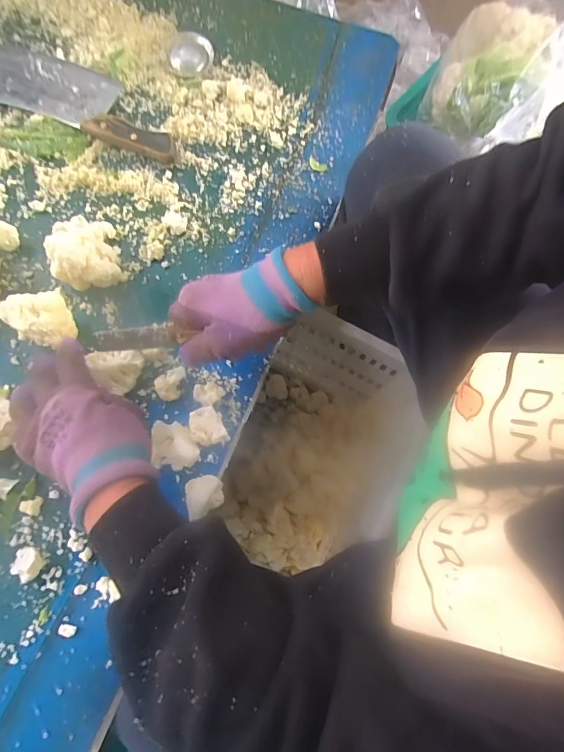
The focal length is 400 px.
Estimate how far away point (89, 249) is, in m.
0.365
